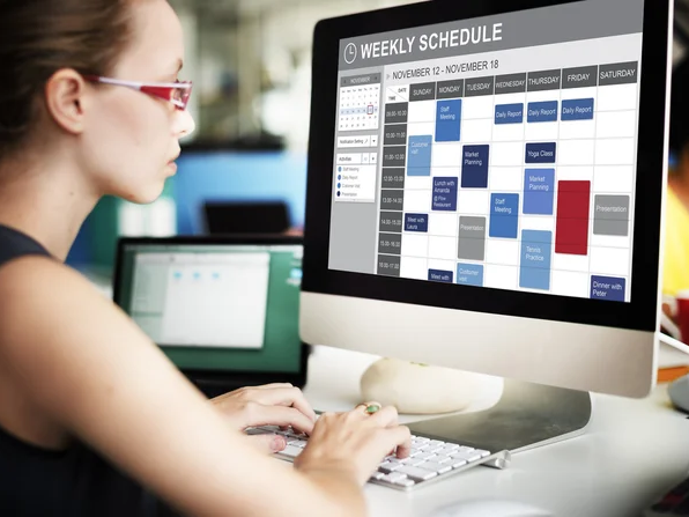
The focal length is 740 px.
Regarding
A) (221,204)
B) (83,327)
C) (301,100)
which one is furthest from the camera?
(301,100)

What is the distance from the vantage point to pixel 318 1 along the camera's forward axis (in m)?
5.89

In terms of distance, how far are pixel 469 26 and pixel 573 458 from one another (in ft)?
1.76

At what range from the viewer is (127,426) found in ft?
1.76

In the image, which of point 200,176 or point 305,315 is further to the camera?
point 200,176

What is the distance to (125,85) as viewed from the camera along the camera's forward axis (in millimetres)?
704

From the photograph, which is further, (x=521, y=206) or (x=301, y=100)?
(x=301, y=100)

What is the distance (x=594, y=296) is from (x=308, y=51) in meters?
5.50

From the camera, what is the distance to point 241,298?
126 centimetres

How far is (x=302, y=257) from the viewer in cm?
116

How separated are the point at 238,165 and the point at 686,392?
2026mm

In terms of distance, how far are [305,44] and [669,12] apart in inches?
217

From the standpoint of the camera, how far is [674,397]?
3.49 ft

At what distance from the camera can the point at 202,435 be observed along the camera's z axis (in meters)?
0.56

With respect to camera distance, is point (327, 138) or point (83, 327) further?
point (327, 138)

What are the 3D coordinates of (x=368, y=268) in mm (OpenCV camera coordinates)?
(33, 14, 1022)

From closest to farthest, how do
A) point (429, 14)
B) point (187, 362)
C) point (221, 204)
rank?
point (429, 14), point (187, 362), point (221, 204)

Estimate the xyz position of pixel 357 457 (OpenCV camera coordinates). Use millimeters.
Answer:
(13, 191, 710)

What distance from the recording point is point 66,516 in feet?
2.01

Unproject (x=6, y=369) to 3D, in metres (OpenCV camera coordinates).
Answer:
(-0.26, 0.09, 0.58)

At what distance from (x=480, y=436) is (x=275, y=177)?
2011mm

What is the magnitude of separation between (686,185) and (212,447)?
236 cm

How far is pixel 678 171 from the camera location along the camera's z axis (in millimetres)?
2596
